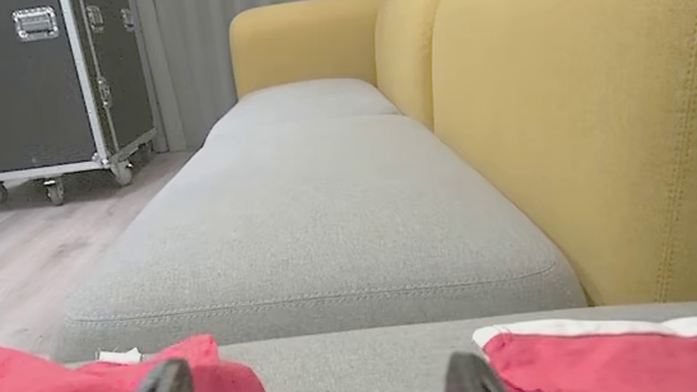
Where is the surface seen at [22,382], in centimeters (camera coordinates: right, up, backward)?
(-16.8, -9.4, -30.2)

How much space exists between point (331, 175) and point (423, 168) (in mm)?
139

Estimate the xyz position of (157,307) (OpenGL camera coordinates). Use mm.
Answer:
(-191, -109, -610)

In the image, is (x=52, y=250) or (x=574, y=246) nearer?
(x=574, y=246)

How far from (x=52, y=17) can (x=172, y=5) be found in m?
1.15

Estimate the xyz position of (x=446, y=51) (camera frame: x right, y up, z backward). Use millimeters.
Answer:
(203, 295, -1425)

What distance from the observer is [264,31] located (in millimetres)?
2740

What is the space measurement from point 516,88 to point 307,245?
413 millimetres

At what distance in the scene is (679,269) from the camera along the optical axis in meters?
0.57

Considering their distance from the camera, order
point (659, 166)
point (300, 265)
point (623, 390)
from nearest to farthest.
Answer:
point (623, 390), point (659, 166), point (300, 265)

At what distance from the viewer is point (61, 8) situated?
2419mm

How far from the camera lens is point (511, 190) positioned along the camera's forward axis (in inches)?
36.68

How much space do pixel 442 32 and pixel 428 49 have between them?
0.15 metres

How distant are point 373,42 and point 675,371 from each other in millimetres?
2551

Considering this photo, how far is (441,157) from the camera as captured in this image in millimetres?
1061

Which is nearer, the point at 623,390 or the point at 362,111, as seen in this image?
the point at 623,390

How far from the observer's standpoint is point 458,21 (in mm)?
1321

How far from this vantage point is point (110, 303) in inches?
24.45

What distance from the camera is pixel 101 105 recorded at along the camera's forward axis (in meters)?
2.57

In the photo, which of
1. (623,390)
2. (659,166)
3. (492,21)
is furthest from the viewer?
(492,21)

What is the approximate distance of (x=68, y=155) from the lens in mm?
2538

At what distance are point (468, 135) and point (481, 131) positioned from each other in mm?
83

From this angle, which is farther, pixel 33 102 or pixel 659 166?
pixel 33 102
